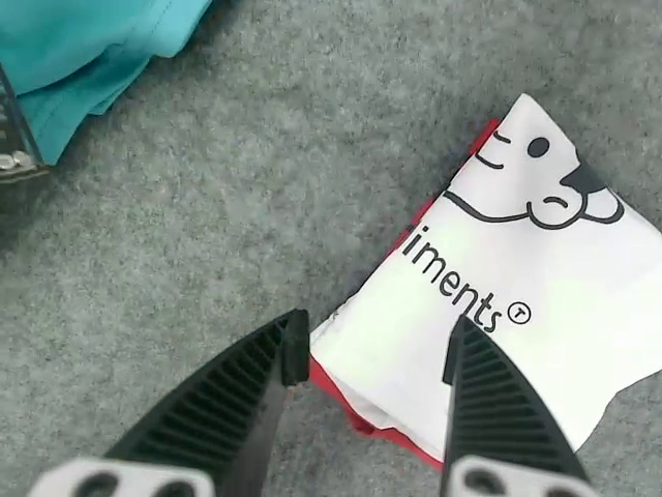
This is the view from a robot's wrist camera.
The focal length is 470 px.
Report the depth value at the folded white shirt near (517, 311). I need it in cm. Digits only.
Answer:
24.7
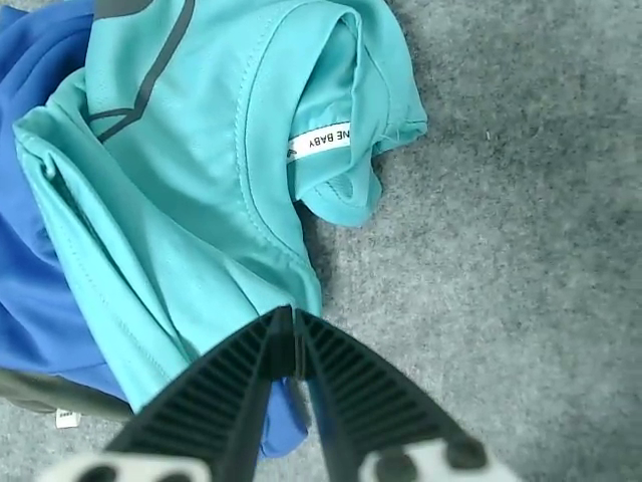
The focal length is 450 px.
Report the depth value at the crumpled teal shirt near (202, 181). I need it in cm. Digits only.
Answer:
18.4
